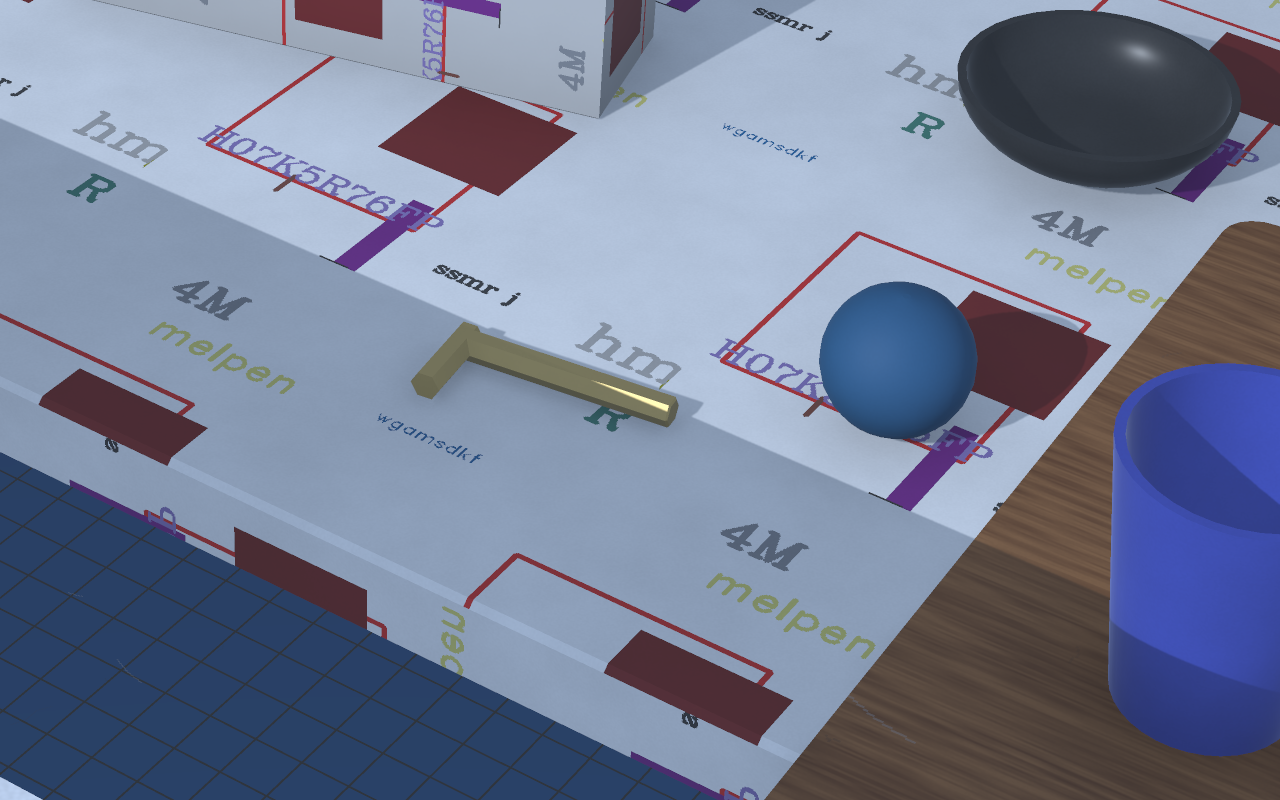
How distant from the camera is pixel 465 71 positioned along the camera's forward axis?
1.067m

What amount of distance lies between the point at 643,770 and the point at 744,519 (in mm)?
799

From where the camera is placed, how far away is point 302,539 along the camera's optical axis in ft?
2.923

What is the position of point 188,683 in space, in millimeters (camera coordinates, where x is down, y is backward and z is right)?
(152, -1714, -243)

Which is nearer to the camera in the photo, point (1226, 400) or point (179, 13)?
point (1226, 400)

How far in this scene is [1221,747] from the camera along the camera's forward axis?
0.832m

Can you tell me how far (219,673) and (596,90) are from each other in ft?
2.442

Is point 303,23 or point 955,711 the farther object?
point 303,23

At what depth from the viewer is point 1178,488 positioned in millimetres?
846

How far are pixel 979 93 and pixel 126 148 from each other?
0.924ft

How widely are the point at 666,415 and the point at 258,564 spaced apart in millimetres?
125

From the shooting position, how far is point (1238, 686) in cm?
81.5

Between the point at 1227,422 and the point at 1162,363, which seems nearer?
the point at 1227,422

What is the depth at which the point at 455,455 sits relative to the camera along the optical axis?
0.916m

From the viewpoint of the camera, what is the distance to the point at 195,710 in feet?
5.571

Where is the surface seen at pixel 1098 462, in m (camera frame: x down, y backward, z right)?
(0.018, -0.930, 0.134)

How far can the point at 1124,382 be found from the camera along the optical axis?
96.2cm
